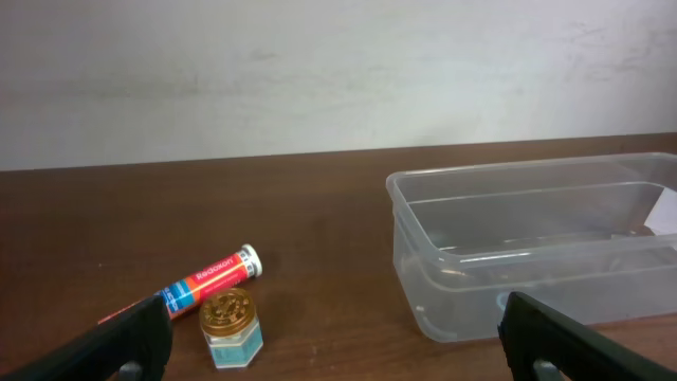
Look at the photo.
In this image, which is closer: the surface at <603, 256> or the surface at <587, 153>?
The surface at <603, 256>

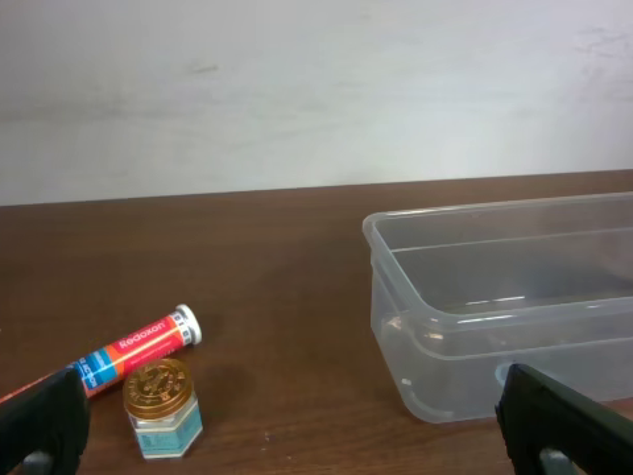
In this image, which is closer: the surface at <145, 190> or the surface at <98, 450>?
The surface at <98, 450>

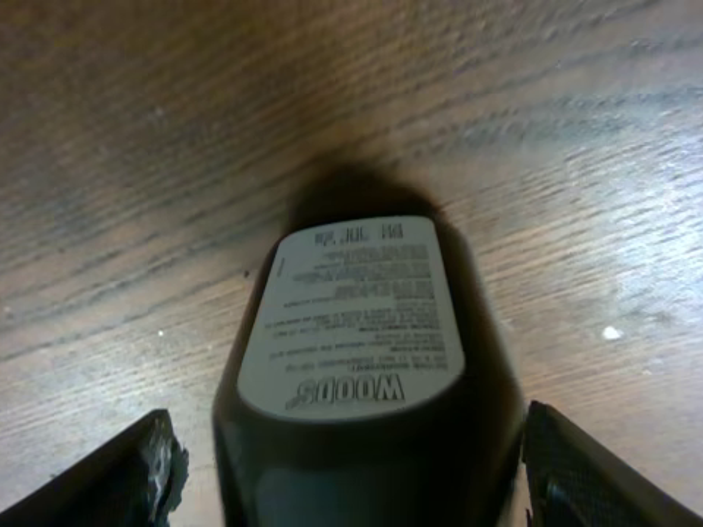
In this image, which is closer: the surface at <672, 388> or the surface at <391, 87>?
The surface at <391, 87>

